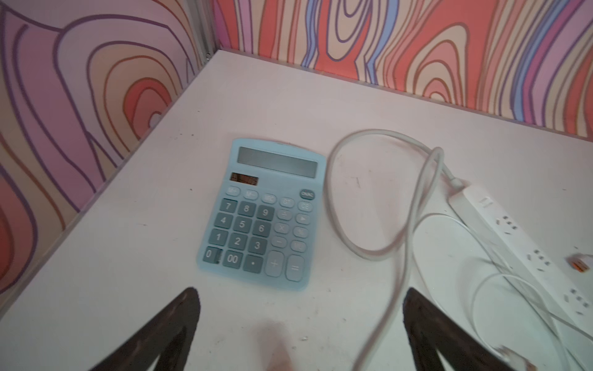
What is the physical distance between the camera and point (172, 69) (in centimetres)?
37.1

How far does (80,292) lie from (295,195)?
230 millimetres

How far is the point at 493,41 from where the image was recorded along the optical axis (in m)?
0.334

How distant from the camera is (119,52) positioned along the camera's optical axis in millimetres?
279

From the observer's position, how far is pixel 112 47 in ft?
0.878

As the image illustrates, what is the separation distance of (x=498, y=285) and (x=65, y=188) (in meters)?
0.530

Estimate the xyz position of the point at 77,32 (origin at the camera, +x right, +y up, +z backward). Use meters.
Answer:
(-0.246, 0.157, -0.230)

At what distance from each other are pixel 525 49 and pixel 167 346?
0.552 m

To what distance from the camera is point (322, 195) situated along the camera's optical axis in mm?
272

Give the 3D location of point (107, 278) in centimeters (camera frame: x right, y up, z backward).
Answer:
(-19.1, -9.0, -20.8)

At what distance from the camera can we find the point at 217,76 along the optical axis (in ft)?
1.237

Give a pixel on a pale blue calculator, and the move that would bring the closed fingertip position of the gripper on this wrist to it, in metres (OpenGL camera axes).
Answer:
(263, 212), offset (-0.038, 0.020, -0.135)

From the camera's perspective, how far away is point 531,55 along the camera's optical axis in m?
0.336

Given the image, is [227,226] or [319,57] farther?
[319,57]

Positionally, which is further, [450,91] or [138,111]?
[450,91]

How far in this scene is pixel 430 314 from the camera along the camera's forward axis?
0.076 m

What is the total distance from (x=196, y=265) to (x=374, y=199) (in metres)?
0.225

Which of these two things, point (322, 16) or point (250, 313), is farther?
point (322, 16)
